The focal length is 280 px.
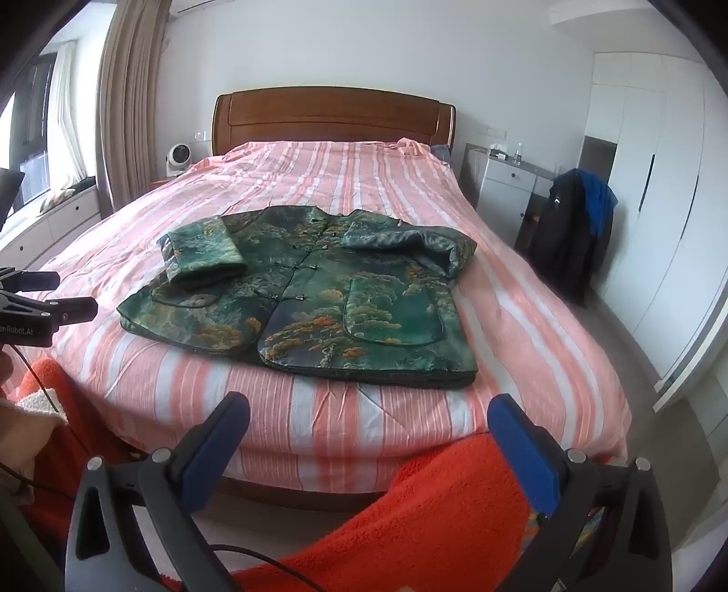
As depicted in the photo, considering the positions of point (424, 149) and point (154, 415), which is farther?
point (424, 149)

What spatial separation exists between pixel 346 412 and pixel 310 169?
1.478 metres

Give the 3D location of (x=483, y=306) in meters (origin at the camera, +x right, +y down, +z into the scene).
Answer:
(0.239, -0.012, 0.535)

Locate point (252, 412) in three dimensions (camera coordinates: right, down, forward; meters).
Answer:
(-0.134, 0.118, 0.299)

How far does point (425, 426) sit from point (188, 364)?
0.316 m

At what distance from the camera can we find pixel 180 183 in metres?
1.158

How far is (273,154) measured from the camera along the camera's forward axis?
152.3 cm

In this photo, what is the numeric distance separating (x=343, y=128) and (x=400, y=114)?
0.433 m

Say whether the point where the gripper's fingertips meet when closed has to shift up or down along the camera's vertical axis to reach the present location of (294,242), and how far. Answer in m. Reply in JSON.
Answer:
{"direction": "up", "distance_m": 0.187}

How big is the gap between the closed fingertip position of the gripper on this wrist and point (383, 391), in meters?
0.226

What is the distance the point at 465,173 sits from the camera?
76.68 inches

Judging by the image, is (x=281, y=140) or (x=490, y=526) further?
(x=281, y=140)

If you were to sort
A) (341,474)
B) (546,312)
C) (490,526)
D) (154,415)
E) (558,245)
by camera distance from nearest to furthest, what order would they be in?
1. (490,526)
2. (154,415)
3. (341,474)
4. (546,312)
5. (558,245)

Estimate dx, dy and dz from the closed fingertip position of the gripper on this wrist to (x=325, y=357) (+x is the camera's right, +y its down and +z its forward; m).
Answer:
(-0.050, 0.018, 0.209)

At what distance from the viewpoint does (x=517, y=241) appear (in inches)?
75.66

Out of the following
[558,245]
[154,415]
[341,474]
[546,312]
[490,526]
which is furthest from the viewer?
[558,245]

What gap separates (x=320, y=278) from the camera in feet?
1.503

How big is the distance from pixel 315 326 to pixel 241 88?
7.708 ft

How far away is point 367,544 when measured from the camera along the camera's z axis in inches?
8.00

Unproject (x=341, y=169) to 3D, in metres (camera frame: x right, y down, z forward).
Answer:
(-0.136, -0.826, 1.475)

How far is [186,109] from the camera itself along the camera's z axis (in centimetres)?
158.1

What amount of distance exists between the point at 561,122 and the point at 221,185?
2.801 meters

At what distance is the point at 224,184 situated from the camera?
106.9 centimetres

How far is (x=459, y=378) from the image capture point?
354 millimetres

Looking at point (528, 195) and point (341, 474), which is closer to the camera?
point (341, 474)

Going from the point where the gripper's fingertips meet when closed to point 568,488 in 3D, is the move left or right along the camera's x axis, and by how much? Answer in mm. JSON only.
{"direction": "right", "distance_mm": 53}

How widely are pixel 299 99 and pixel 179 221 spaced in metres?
1.569
